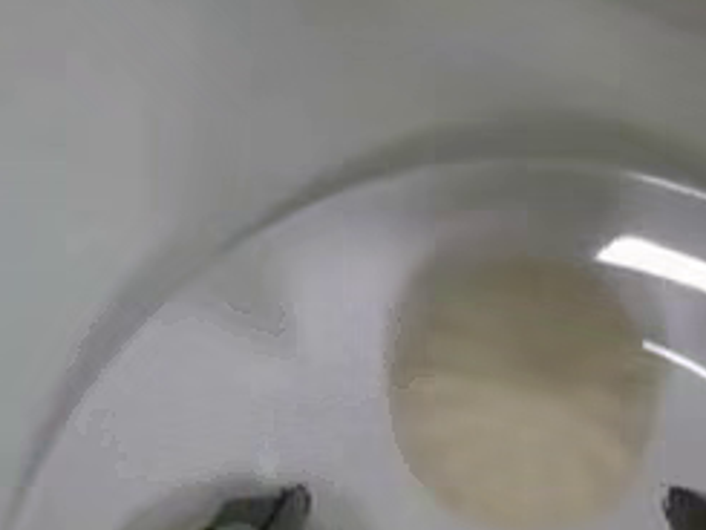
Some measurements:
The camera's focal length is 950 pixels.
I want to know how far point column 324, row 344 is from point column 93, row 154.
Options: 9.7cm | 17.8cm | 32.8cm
9.7cm

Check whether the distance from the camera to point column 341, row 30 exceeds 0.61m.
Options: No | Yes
No

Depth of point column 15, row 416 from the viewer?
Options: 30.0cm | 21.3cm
30.0cm

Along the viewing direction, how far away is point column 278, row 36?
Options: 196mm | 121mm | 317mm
317mm

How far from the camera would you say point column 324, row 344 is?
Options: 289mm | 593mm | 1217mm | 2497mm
289mm

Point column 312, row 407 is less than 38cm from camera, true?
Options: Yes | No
Yes

